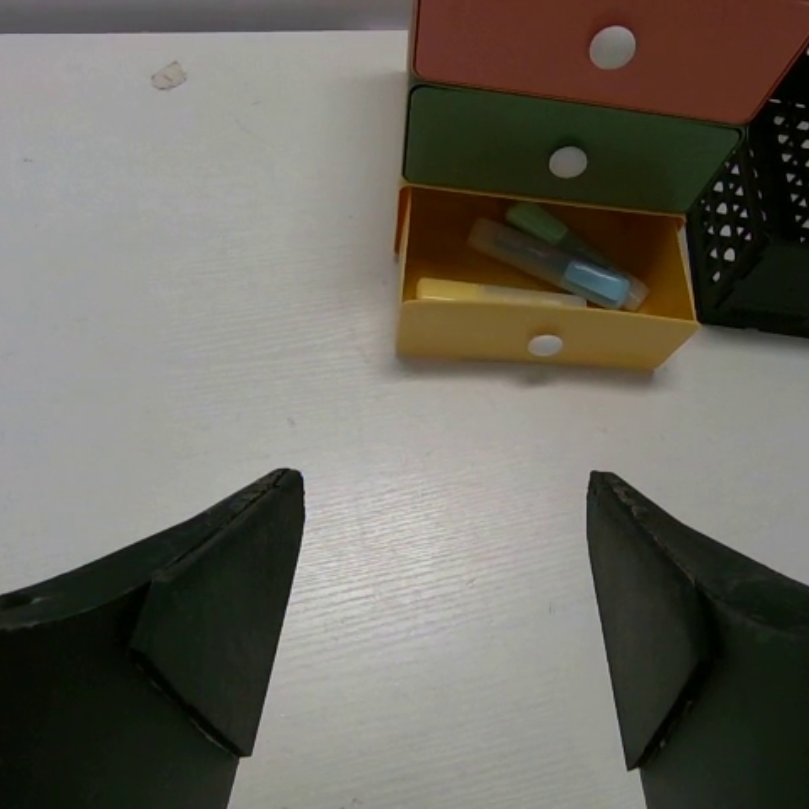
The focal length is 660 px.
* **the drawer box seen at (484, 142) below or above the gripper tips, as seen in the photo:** above
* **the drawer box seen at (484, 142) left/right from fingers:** 1.4 cm to the right
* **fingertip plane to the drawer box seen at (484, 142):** 26.9 cm
